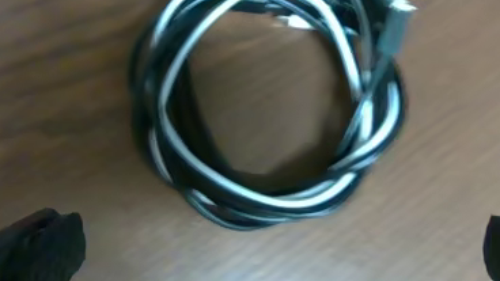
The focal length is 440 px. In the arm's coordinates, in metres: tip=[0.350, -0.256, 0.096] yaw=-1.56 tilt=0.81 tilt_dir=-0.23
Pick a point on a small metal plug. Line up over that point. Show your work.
Small metal plug: at (400, 15)
Spot straight below the gripper: (229, 232)
Gap right in the image ≈ 0.068 m
Gap up in the image ≈ 0.092 m
Image right, in the arm's axes = (cos(yaw), sin(yaw)) = (cos(-1.56), sin(-1.56)) = (0.011, -1.000)
Image up, in the arm's axes = (-sin(yaw), cos(yaw)) = (1.000, 0.011)
Move = gap right × image right + gap up × image up = 0.068 × (0.011, -1.000) + 0.092 × (1.000, 0.011) = (0.093, -0.067) m
New position = tip + move = (0.350, -0.256) + (0.093, -0.067) = (0.443, -0.323) m
Length of the move = √(0.093² + (-0.067)²) = 0.115 m
Lined up before moving (within 0.02 m)? 0.115 ≥ 0.02, so no
